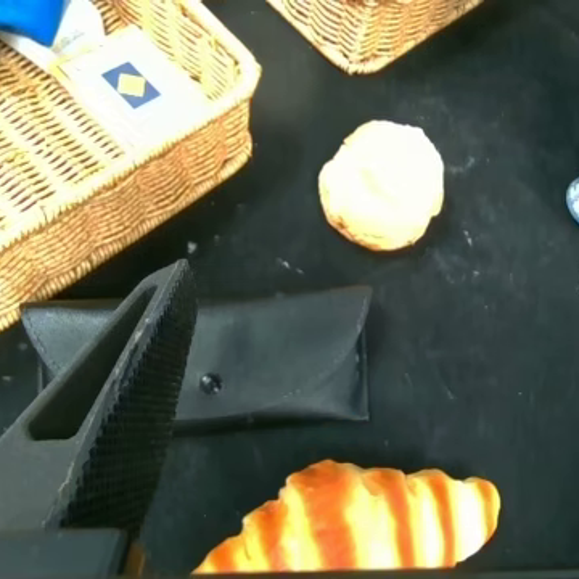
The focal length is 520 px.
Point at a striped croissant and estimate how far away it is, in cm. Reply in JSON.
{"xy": [353, 517], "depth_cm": 22.4}
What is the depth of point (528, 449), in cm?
29.6
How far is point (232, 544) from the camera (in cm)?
23.3
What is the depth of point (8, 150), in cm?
30.0
